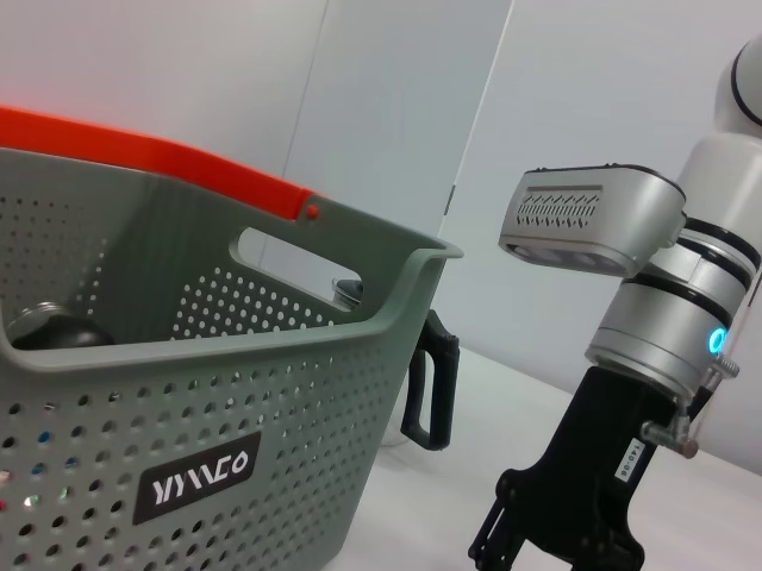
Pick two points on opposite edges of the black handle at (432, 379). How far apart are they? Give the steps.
Physical size ≈ 10.0 cm
Endpoints: (423, 448), (440, 323)
Size in pixels = √((440 − 423)² + (448 − 323)²) = 126 px
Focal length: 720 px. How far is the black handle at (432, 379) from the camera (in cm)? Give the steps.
Distance from the camera = focal length × physical size ÷ size in pixels = 720 × 10.0 ÷ 126 = 57.1 cm
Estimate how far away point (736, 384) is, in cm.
84.9
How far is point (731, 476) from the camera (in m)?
0.789
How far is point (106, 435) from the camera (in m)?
0.225
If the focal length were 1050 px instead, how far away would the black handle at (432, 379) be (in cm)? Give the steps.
Distance from the camera = focal length × physical size ÷ size in pixels = 1050 × 10.0 ÷ 126 = 83.3 cm
